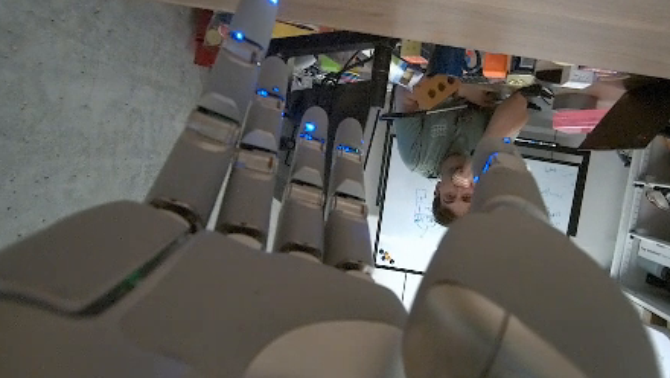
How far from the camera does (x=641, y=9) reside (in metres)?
0.332

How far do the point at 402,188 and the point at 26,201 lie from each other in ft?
5.734

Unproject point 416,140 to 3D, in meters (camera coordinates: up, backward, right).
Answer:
(0.190, -1.402, 0.351)

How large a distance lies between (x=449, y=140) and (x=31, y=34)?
123.1cm

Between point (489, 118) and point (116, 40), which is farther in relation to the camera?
point (489, 118)

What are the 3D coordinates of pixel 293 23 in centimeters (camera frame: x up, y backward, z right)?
(30.7, -67.6, -8.1)

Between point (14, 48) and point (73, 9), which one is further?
point (73, 9)

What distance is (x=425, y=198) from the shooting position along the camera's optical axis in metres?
2.056

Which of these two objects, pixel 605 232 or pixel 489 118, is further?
pixel 605 232

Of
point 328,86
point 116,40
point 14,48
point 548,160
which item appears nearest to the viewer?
point 14,48

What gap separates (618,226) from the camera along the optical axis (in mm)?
2052

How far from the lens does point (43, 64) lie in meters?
0.559

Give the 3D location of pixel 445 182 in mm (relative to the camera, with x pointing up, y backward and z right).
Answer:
(27, -1339, 455)

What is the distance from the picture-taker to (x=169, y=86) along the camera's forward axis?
0.849 meters

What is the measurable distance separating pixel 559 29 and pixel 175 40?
81.6 centimetres

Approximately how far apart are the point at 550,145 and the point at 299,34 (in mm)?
1852

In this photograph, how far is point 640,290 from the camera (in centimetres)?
183.9

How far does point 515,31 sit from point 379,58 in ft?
0.819

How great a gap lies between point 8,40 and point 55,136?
141 mm

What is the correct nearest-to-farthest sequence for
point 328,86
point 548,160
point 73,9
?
point 73,9
point 328,86
point 548,160

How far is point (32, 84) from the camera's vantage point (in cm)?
55.0

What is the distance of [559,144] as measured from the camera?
76.05 inches

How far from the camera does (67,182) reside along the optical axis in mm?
627
